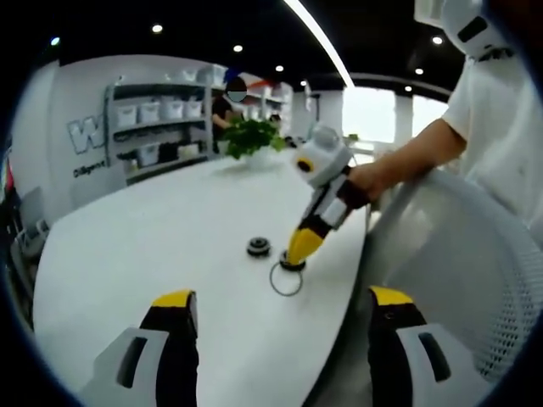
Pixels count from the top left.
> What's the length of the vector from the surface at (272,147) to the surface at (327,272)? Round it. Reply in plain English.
My estimate is 81 cm.
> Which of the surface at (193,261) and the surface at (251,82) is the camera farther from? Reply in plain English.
The surface at (251,82) sits farther back.
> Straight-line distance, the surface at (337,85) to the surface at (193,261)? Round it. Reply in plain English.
About 585 cm, straight-line.
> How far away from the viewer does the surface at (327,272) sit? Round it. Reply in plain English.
The surface at (327,272) sits about 26 cm away.
